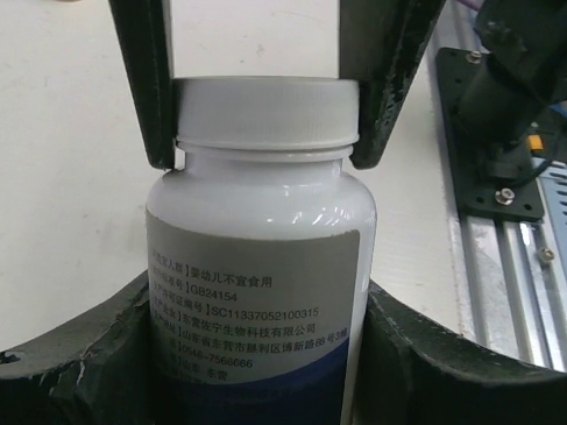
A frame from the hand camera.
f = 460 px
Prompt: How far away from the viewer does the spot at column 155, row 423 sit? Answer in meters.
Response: The range from the camera to the spot at column 155, row 423 is 0.107 m.

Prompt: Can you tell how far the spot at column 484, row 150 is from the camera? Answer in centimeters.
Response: The camera is separated from the spot at column 484, row 150 by 39.7 cm.

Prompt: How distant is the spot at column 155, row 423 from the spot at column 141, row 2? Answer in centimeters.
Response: The 3D distance between the spot at column 141, row 2 and the spot at column 155, row 423 comes to 9.2 cm.

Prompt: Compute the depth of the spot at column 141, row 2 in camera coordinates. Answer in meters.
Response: Looking through the camera, the spot at column 141, row 2 is about 0.071 m away.

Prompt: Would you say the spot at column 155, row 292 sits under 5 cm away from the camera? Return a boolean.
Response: false

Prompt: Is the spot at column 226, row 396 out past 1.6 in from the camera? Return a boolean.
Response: true

